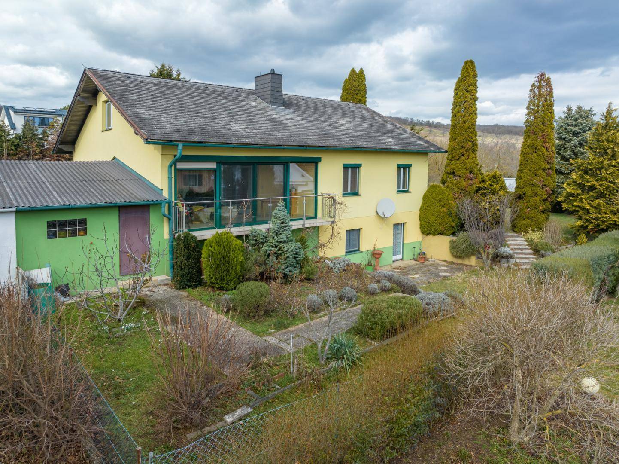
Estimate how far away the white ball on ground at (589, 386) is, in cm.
650.4
